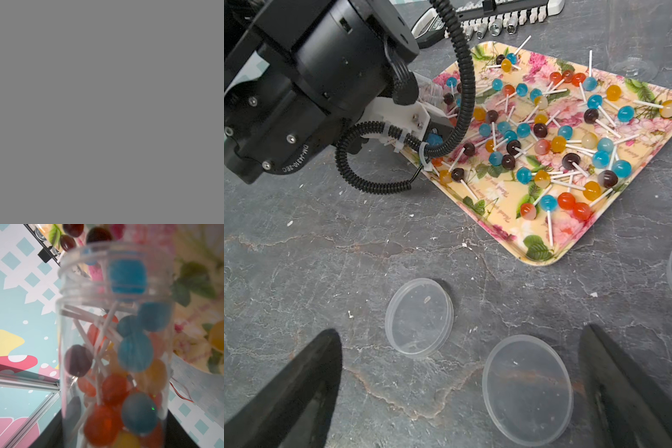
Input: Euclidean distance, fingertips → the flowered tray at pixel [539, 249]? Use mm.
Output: 158
